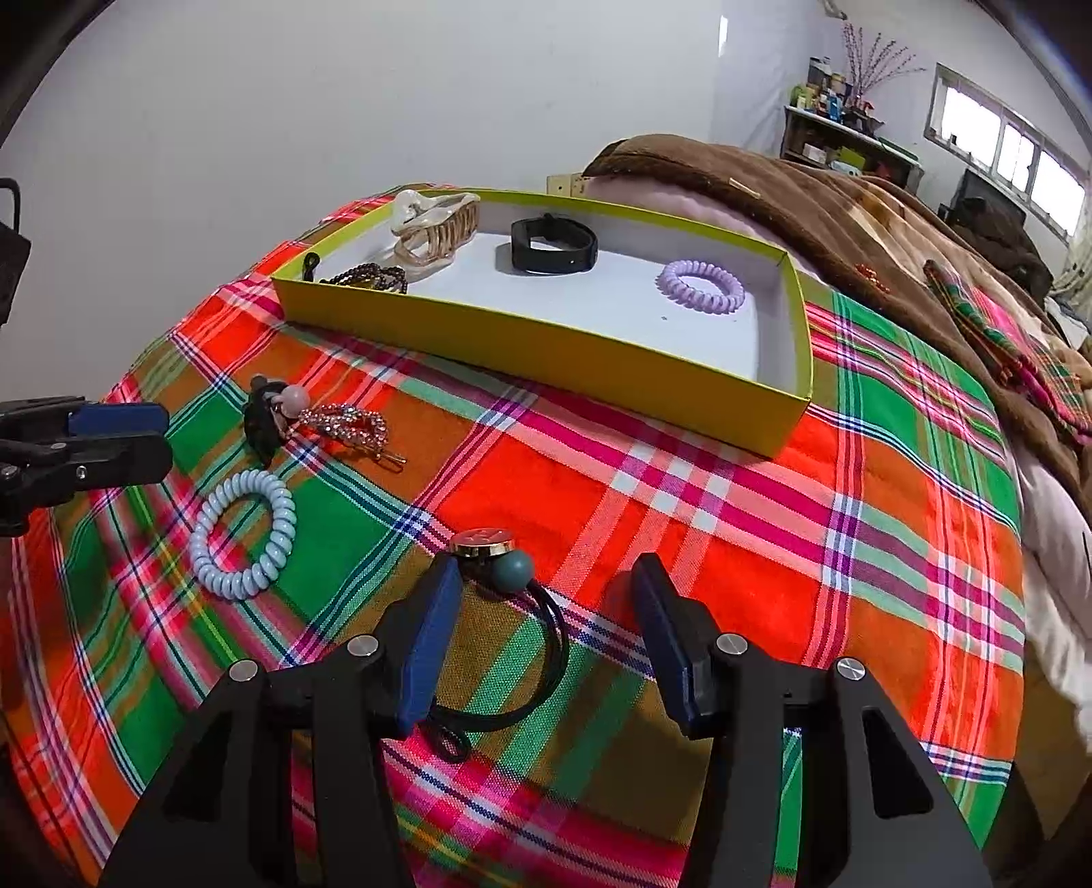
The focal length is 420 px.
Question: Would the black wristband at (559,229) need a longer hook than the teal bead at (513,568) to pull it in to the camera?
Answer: yes

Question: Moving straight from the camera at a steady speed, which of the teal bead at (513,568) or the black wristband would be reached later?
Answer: the black wristband

